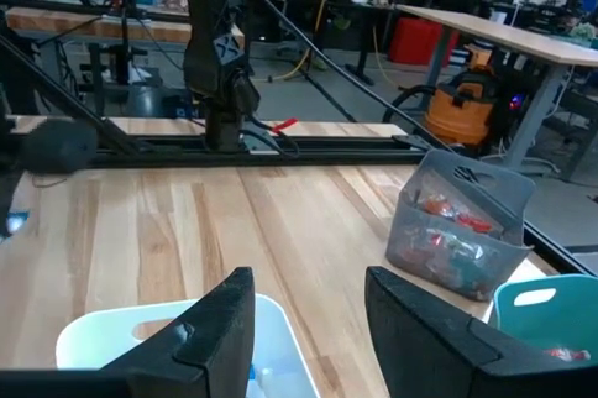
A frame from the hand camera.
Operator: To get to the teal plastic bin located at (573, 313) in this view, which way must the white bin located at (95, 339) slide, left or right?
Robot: right
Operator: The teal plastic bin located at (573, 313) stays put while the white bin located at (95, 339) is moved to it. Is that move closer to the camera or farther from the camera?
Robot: farther
